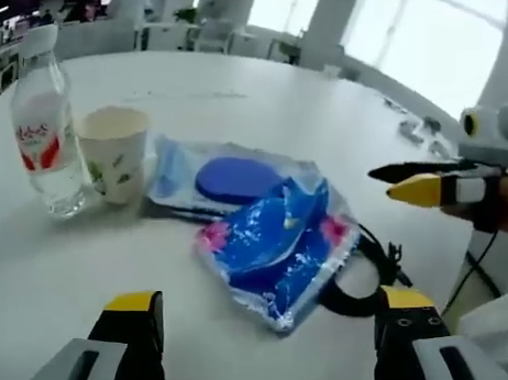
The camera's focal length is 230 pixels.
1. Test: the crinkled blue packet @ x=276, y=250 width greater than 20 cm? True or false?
False
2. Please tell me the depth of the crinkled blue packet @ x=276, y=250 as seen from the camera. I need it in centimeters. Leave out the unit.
18.1
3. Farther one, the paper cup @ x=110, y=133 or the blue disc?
blue disc
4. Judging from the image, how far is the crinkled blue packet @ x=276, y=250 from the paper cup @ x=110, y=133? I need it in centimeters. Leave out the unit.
18.8
